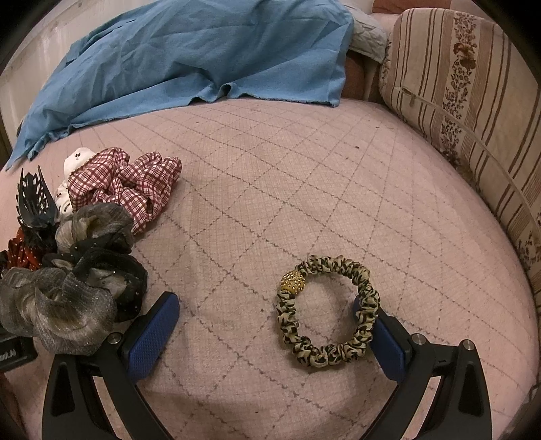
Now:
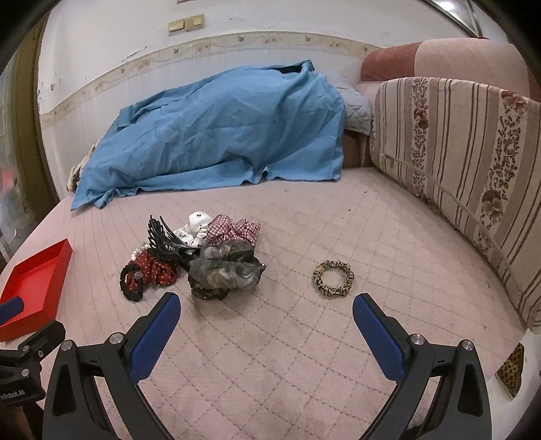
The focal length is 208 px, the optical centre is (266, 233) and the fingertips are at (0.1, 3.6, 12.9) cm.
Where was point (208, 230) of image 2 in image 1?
[70, 184]
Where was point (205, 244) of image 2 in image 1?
[71, 214]
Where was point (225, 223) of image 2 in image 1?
[103, 166]
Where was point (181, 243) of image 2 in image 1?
[53, 208]
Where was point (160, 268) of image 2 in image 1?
[26, 260]
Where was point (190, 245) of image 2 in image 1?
[62, 214]
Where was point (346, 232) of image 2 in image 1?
[354, 186]
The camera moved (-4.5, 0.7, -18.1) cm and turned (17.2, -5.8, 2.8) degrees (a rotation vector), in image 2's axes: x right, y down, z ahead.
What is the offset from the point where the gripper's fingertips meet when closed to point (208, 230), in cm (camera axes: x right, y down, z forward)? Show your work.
In image 1: (70, 184)
Lens distortion: too large to triangulate
Depth by eye ≈ 29.4 cm
Right of the camera ≈ -8.4 cm
Down from the camera ≈ -0.5 cm
From the fingertips = (right, down, depth) - fingertips = (-8.4, -0.5, 29.4) - (0.1, 3.6, 12.9) = (-8.5, -4.1, 16.5) cm
If I closed now, would that point be between the fingertips? no
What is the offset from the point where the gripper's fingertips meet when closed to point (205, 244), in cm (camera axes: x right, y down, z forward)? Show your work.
In image 1: (71, 214)
Lens distortion: too large to triangulate
Depth by eye ≈ 29.1 cm
Right of the camera ≈ -8.9 cm
Down from the camera ≈ 1.6 cm
From the fingertips = (right, down, depth) - fingertips = (-8.9, 1.6, 29.1) - (0.1, 3.6, 12.9) = (-9.0, -2.0, 16.2) cm
If I closed now, would that point be between the fingertips? no
